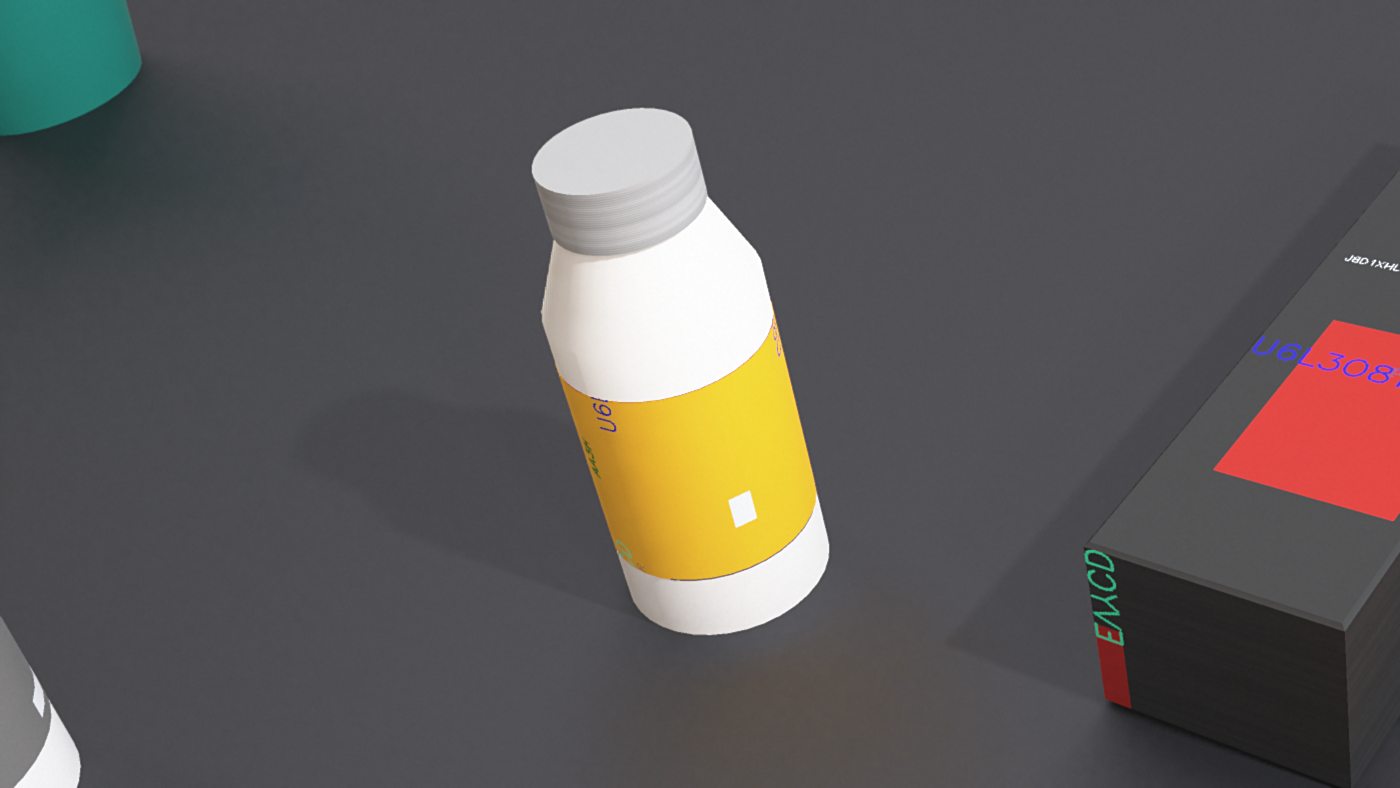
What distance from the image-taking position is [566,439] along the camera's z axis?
1.528ft

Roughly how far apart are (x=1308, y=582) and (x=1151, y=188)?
7.63 inches

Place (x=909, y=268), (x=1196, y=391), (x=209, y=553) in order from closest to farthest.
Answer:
(x=1196, y=391) < (x=209, y=553) < (x=909, y=268)

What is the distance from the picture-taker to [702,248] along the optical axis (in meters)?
0.360

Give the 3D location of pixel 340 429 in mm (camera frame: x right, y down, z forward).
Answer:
(-89, 9, 490)

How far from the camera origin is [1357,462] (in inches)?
13.44

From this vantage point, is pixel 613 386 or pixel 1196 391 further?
pixel 1196 391

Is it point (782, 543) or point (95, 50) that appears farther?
point (95, 50)

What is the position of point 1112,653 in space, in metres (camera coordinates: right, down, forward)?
(0.074, 0.046, 0.353)

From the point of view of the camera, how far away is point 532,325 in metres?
0.509

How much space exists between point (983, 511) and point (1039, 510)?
12 mm

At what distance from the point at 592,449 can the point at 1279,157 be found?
212 mm

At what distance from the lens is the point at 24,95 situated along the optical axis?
66.8 centimetres

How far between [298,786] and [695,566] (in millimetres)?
90

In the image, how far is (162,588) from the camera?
1.490 ft

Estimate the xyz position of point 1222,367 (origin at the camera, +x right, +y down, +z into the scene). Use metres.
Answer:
(0.115, -0.006, 0.433)

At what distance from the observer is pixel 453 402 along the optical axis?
0.489m

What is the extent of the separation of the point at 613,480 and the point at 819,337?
0.107 meters

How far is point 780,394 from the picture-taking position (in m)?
0.382

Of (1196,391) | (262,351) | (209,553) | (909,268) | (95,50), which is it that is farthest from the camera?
(95,50)

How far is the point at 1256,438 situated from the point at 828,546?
0.321ft

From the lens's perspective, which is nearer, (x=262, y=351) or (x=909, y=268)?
(x=909, y=268)

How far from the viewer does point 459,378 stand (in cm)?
49.7
